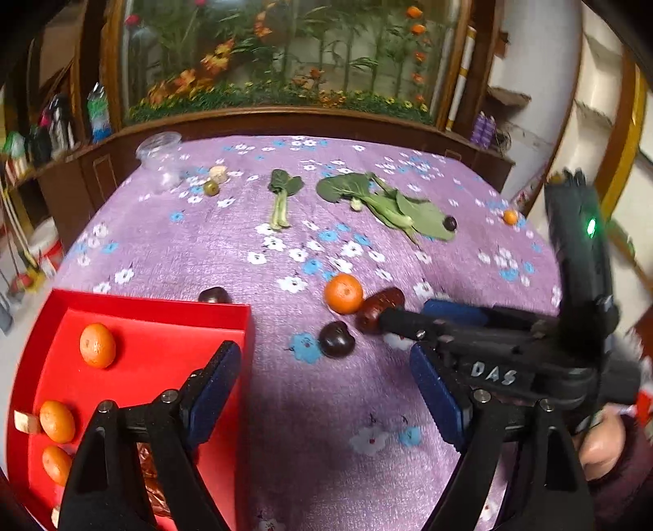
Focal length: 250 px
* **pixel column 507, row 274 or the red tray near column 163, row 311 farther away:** pixel column 507, row 274
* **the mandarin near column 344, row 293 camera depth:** 20.2 cm
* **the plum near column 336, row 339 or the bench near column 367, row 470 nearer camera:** the bench
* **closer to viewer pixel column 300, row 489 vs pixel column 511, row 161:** pixel column 300, row 489
